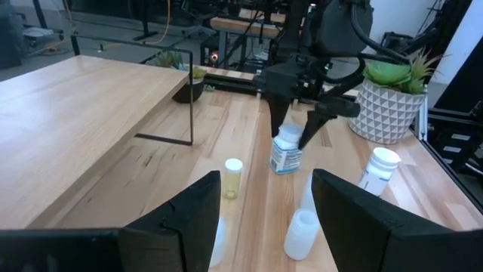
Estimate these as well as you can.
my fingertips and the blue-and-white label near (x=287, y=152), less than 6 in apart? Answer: No
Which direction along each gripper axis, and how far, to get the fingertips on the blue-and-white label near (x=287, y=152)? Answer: 2.4 in to the right, 4.2 in down, 11.2 in forward
